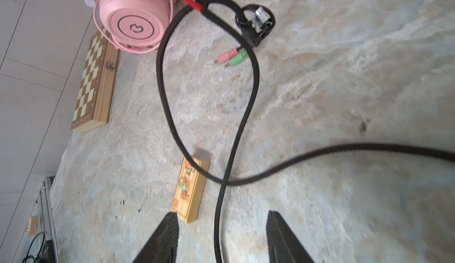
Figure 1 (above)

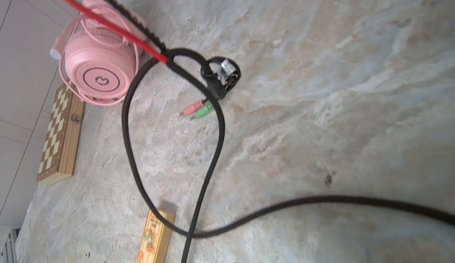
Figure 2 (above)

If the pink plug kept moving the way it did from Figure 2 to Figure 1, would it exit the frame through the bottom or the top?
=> The top.
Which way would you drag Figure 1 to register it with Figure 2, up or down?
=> Down.
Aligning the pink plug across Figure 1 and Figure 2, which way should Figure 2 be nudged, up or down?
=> Up.
